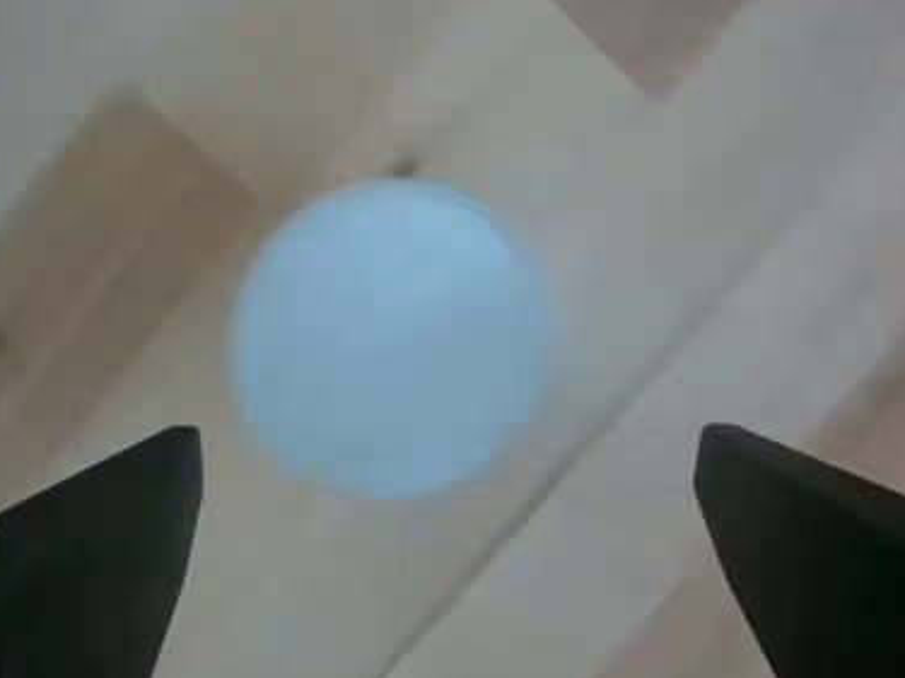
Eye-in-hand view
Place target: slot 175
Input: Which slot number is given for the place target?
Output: The place target is slot 175.
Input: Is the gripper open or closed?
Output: The gripper is open.
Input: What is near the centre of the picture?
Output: It is a smooth, round, pale blue object.
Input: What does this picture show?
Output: A pale blue round object sits on a wooden surface, with two dark gripper fingers reaching in from the lower left and lower right.
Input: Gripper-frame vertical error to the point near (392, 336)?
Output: up by 1.6 cm
